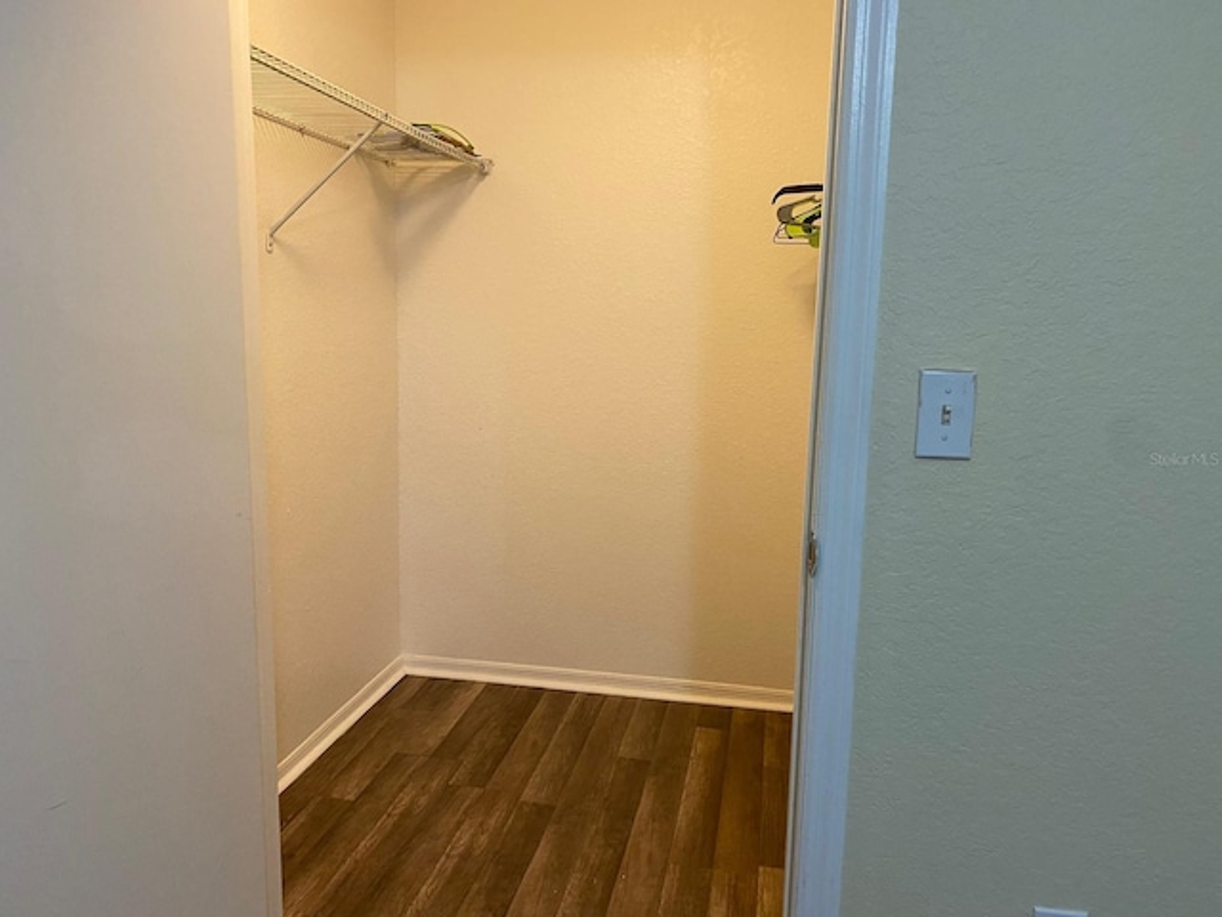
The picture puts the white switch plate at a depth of 1.7 m.
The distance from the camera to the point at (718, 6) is 3.0 m.
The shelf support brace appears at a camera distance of 2.7 m.
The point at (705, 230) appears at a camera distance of 3.1 m.
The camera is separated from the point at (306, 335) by 2.8 m.
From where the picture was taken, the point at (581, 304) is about 3.2 m away.
